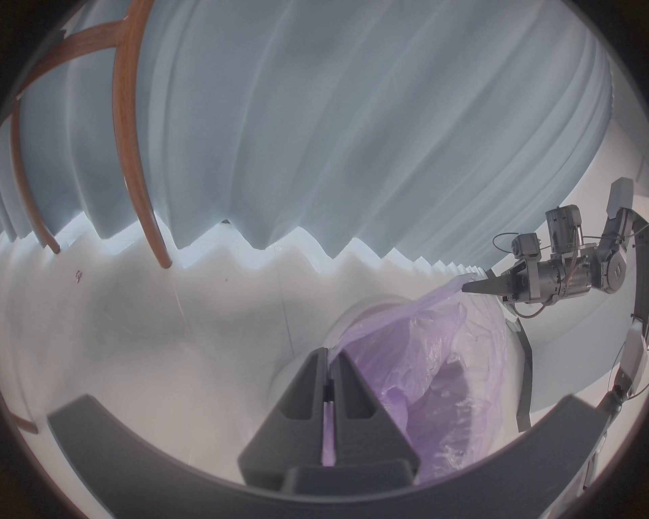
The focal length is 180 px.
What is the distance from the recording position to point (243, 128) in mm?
239

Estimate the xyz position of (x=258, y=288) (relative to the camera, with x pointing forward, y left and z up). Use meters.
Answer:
(0.364, 0.144, -0.063)

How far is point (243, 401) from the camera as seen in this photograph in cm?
22.5

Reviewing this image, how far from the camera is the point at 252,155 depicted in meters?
0.26

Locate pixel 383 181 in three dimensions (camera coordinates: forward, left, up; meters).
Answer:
(0.325, -0.118, 0.155)

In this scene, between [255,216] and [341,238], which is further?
[341,238]

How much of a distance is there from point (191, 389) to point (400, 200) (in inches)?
25.12

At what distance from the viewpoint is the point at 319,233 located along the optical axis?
18.48 inches

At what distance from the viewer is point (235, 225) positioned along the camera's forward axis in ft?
1.23

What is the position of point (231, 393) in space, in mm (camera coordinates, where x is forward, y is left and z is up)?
(224, 154, -221)

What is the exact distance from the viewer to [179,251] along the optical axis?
12.70 inches

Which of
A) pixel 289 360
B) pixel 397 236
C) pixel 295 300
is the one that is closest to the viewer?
pixel 289 360

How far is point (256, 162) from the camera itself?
10.50 inches

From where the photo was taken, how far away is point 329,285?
46.3 centimetres

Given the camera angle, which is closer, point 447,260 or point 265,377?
point 265,377

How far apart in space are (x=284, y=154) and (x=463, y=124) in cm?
44.1

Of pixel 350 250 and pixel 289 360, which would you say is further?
pixel 350 250

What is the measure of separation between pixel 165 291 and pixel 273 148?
328 mm

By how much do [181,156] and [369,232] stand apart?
0.52m

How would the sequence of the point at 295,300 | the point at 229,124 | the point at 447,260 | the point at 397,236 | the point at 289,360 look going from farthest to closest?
the point at 447,260 → the point at 397,236 → the point at 295,300 → the point at 289,360 → the point at 229,124

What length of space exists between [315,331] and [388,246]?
371 millimetres

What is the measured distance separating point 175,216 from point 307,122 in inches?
10.20

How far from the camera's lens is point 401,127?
25.9 cm
